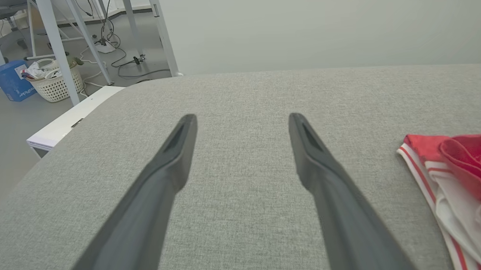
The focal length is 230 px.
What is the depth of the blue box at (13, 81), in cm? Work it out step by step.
Actual size: about 22.8 cm
Edges: (6, 63), (21, 100)
Size in pixels = sqrt((21 - 6)^2 + (100 - 63)^2) = 40 px
Distance from the camera = focal length * actual size / size in pixels = 230 * 22.8 / 40 = 131.1 cm
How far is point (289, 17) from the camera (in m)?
0.586
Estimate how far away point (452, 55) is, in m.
0.552
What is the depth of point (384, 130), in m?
0.258
